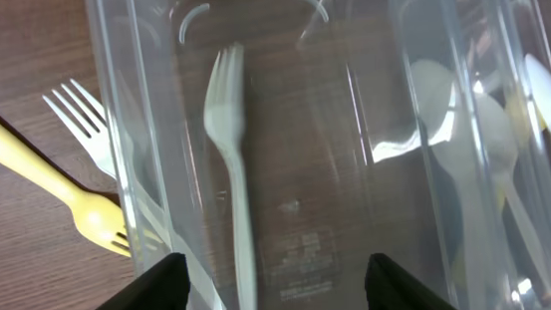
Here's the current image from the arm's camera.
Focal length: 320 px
Work out how far point x=441, y=234 is from the yellow fork seen at x=46, y=177. I need it in metres. Just the number.
Answer: 0.260
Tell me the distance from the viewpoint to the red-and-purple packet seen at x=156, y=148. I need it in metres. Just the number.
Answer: not found
In this picture, how far from the camera is point x=120, y=188 in metres? Just the number.
Answer: 0.195
